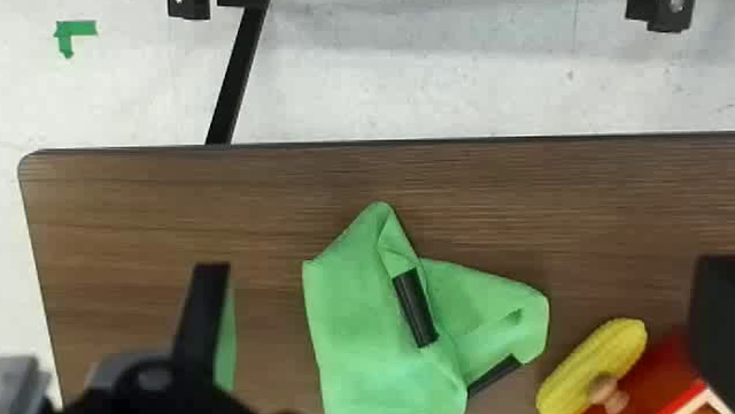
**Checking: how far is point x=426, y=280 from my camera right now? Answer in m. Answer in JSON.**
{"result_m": 0.566}

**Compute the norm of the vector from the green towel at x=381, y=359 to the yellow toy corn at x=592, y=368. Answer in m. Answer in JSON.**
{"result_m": 0.137}

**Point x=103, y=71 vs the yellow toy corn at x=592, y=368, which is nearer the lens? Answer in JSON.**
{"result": "yellow toy corn at x=592, y=368"}

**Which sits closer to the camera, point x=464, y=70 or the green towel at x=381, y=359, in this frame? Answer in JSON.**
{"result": "green towel at x=381, y=359"}

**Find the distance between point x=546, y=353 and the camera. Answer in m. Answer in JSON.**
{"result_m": 0.586}

